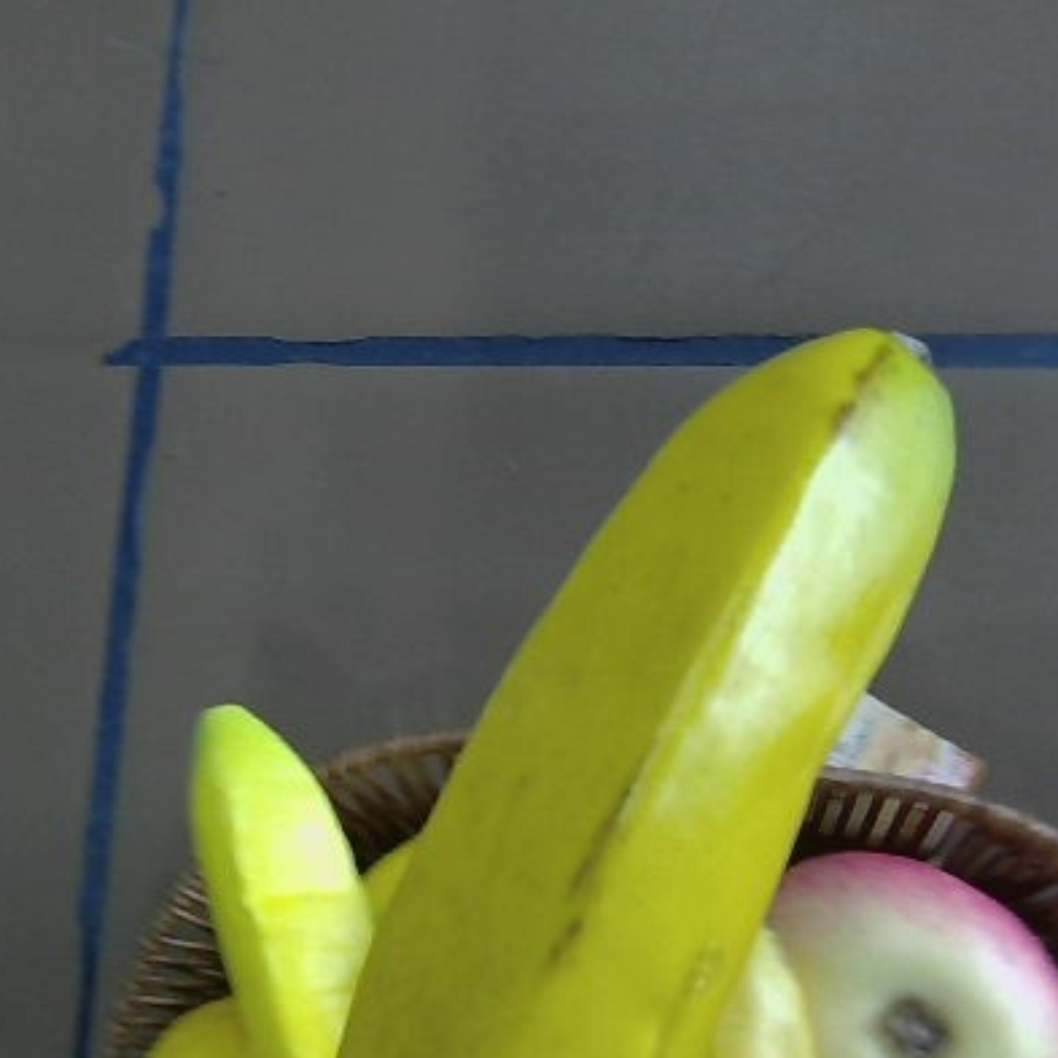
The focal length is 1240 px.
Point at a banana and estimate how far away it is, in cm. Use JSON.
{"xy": [561, 940], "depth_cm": 11.1}
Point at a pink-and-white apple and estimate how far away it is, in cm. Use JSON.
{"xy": [946, 1018], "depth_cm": 27.0}
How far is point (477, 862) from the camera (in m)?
0.123
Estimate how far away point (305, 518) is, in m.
0.428
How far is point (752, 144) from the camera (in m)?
0.400
